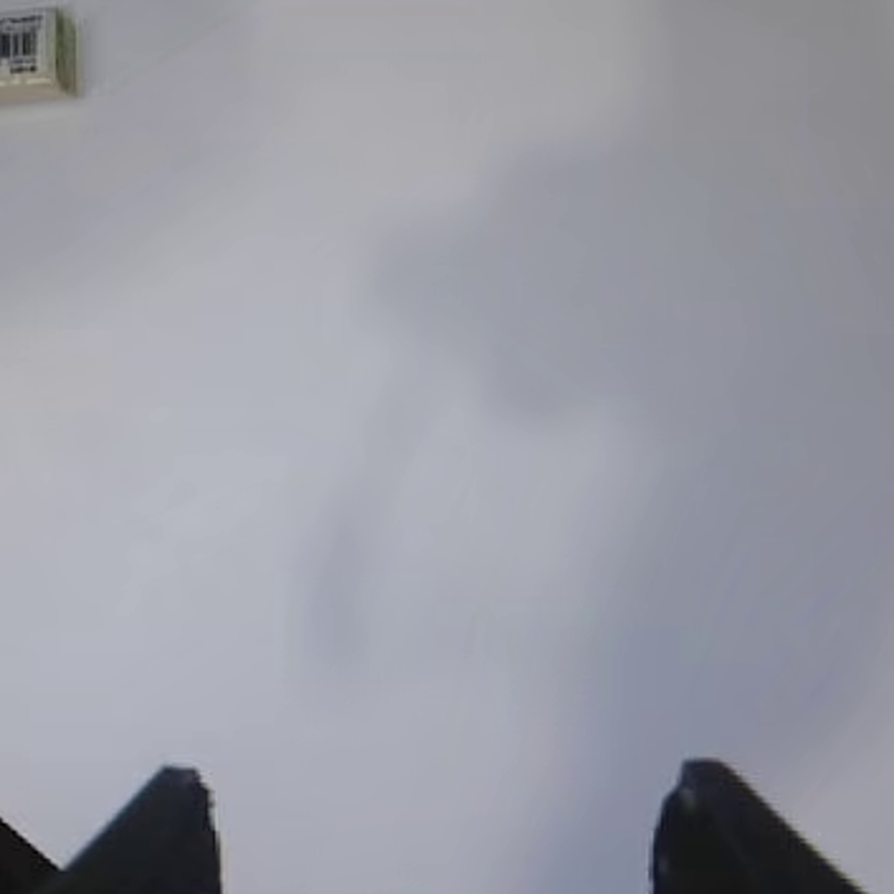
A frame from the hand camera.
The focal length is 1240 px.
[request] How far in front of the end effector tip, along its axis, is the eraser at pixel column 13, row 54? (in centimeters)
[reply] 27.7 cm
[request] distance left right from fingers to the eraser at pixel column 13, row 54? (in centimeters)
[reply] Left 11.0 cm
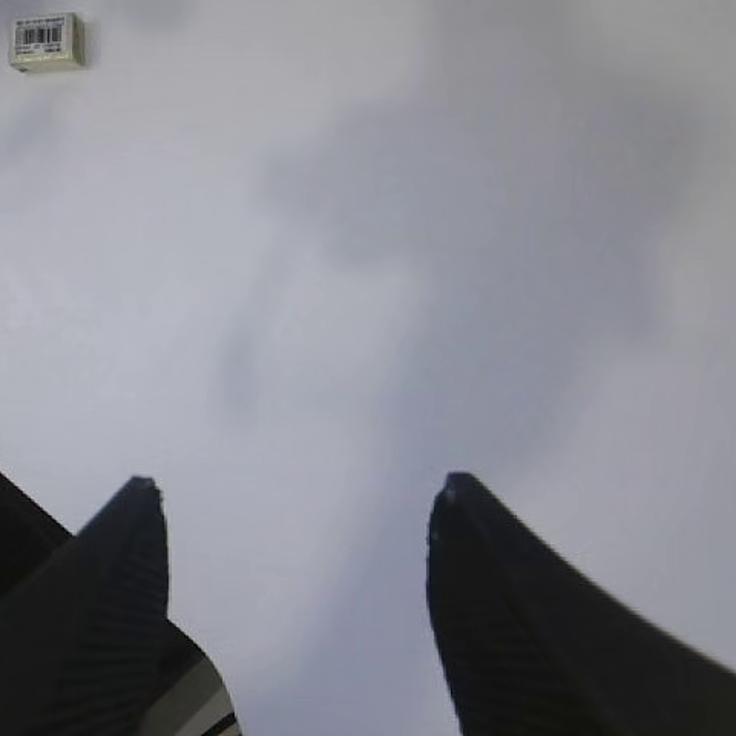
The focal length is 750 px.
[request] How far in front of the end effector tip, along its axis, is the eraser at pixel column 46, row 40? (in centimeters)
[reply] 27.6 cm
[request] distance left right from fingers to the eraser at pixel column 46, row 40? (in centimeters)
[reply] Left 10.7 cm
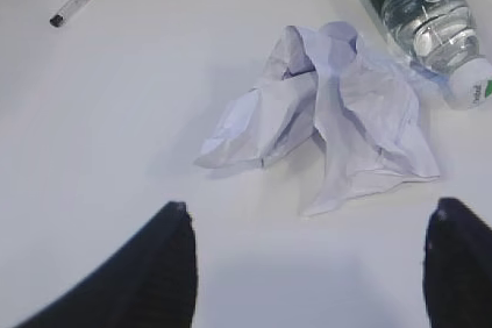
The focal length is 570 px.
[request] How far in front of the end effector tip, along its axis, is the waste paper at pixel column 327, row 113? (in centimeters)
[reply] 22.9 cm
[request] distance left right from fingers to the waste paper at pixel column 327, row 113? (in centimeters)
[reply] Right 1.8 cm
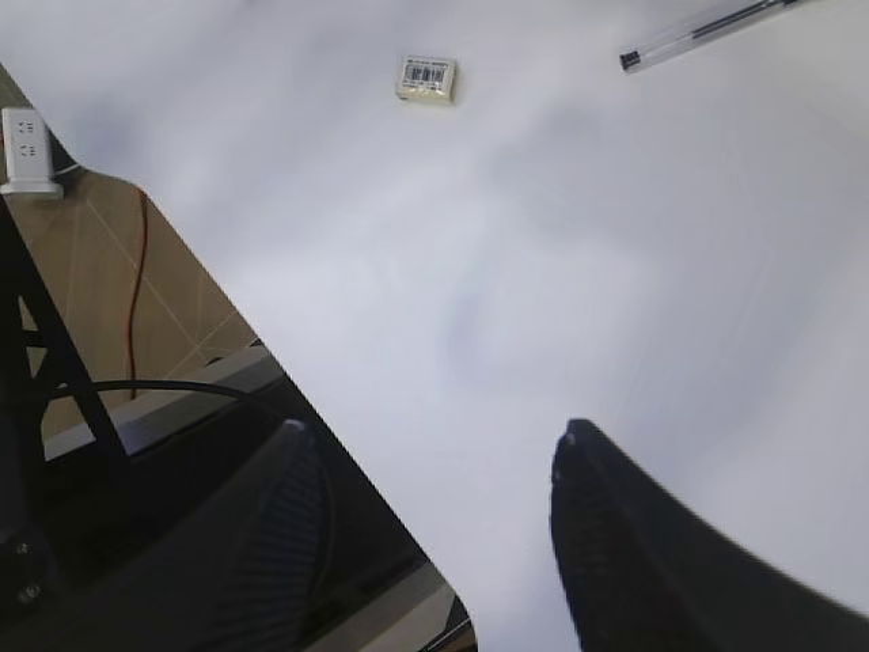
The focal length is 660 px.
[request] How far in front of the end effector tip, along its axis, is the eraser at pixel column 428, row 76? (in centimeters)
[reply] 29.6 cm
